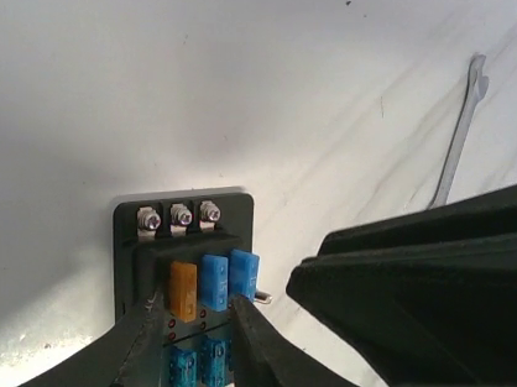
Input: Give me the range from the camera to the small blue fuse at 181,357. (Unit: cm) Roughly is fine.
Output: 17cm
Input: How far in the gripper's pointing direction does the silver wrench at 478,82 lie beyond the fingertips? (Unit: cm) Roughly is fine.
Output: 27cm
Input: Work out how far left or right the silver wrench at 478,82 is from the claw. (Unit: cm) Roughly is fine.
Output: 23cm to the right
